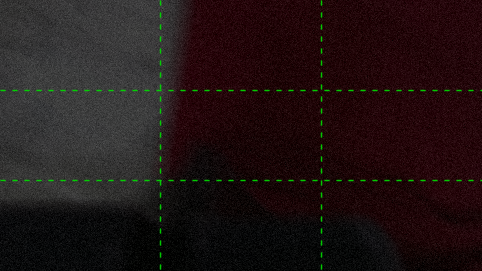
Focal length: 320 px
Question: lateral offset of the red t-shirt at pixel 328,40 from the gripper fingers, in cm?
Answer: 5.7 cm to the right

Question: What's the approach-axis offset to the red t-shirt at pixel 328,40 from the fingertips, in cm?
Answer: 4.3 cm

